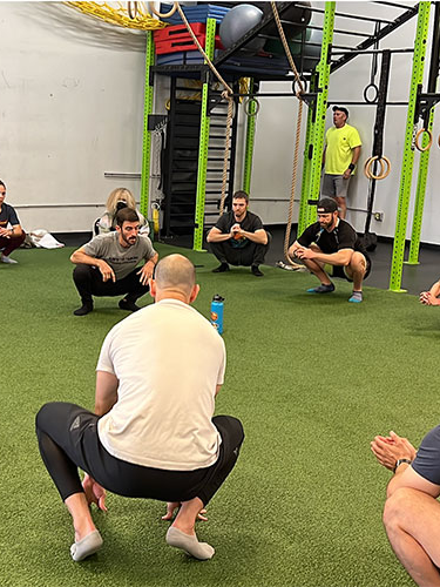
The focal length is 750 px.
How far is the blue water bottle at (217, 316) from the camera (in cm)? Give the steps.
Edge pixels: (220, 295), (218, 333)
True span ≈ 27.7 cm
Apparent span = √((220 − 218)² + (333 − 295)²) = 38 px
Depth = focal length × true span / apparent span = 750 × 27.7 / 38 = 546.7 cm
